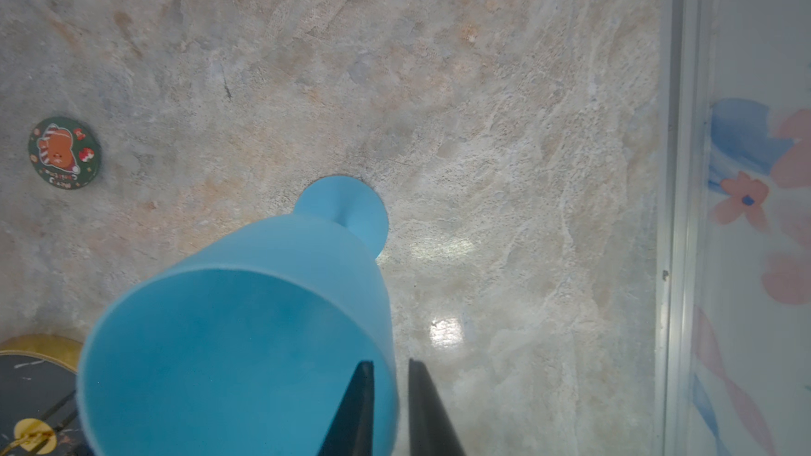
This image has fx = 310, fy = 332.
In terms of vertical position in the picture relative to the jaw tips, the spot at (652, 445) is further down.
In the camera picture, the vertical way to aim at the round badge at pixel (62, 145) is up.
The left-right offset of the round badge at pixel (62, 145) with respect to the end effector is 0.244 meters left.
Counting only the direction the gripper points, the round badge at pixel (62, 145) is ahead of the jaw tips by 0.154 meters.
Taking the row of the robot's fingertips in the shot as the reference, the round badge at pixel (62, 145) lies above it.
